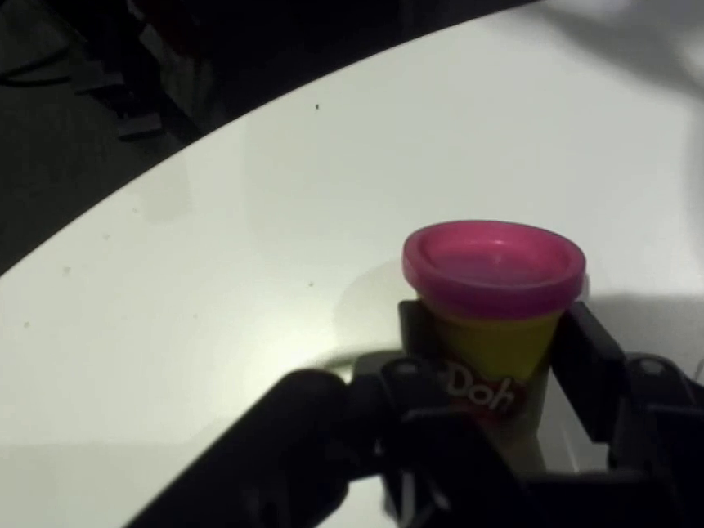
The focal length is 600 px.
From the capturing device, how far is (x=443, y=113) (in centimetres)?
22.3

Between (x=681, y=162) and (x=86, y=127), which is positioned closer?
(x=681, y=162)

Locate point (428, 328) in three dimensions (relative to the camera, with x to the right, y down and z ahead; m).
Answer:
(0.019, 0.016, 0.147)

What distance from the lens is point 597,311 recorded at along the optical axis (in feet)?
0.67

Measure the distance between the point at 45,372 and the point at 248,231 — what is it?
93mm

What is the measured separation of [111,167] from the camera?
1.09m

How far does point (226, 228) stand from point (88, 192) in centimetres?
96.3

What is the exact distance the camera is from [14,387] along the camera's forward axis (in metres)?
0.23

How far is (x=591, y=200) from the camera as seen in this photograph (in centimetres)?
21.1

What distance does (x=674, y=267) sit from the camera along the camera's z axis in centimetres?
20.3

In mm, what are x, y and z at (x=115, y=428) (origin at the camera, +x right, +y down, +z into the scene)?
(-86, 60, 224)

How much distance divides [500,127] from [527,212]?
0.03m

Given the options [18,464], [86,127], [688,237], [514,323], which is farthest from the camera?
[86,127]

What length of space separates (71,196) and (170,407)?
3.238 ft

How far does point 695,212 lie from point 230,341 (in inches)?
6.79

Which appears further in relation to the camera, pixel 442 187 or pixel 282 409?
pixel 442 187

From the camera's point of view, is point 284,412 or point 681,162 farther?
point 681,162

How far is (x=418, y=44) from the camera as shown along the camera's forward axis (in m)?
0.23

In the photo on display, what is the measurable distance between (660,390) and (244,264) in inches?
6.00

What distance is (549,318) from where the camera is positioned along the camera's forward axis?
0.477ft

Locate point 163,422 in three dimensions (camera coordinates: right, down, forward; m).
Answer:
(-0.068, 0.057, 0.221)

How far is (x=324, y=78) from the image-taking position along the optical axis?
23.2 centimetres

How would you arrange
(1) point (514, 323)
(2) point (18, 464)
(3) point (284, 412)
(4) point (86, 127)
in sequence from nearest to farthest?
(3) point (284, 412)
(1) point (514, 323)
(2) point (18, 464)
(4) point (86, 127)
